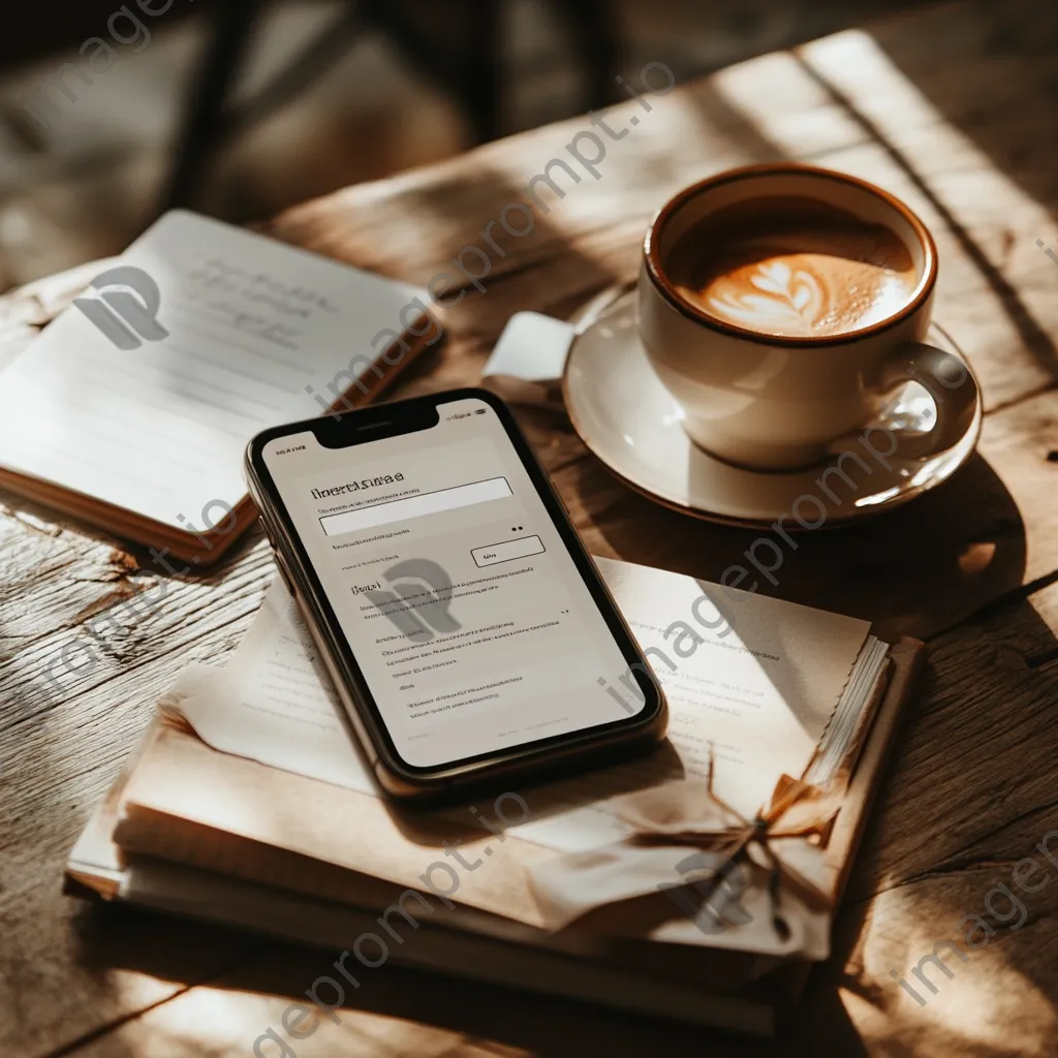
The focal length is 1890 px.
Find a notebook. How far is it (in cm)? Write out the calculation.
Pixel: (352, 857)
Edge pixels: (73, 850), (879, 781)
Apparent size = sqrt((879 - 73)^2 + (850 - 781)^2) = 809 px
Actual size ≈ 21.2 cm
Distance = focal length * actual size / apparent size = 1890 * 21.2 / 809 = 49.5 cm
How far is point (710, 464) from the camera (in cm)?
59.8
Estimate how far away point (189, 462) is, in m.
0.60
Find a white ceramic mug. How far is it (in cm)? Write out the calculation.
Pixel: (795, 372)
Edge pixels: (643, 265), (969, 424)
Apparent size = sqrt((969 - 643)^2 + (424 - 265)^2) = 363 px
Actual size ≈ 10.9 cm
Distance = focal length * actual size / apparent size = 1890 * 10.9 / 363 = 56.8 cm
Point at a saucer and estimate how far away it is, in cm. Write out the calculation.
Pixel: (714, 484)
Edge pixels: (565, 395), (939, 484)
Apparent size = sqrt((939 - 565)^2 + (484 - 395)^2) = 384 px
Actual size ≈ 12.2 cm
Distance = focal length * actual size / apparent size = 1890 * 12.2 / 384 = 60.0 cm
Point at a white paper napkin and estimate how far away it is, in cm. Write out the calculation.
Pixel: (529, 359)
Edge pixels: (504, 399), (554, 318)
Apparent size = sqrt((554 - 504)^2 + (399 - 318)^2) = 95 px
Actual size ≈ 3.2 cm
Distance = focal length * actual size / apparent size = 1890 * 3.2 / 95 = 63.7 cm
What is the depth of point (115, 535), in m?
0.59
